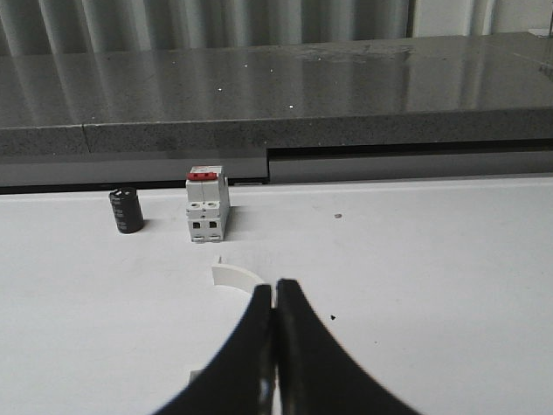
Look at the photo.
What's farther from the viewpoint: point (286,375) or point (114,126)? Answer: point (114,126)
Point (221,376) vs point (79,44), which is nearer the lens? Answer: point (221,376)
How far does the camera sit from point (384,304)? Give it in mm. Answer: 377
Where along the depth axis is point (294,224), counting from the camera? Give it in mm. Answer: 500
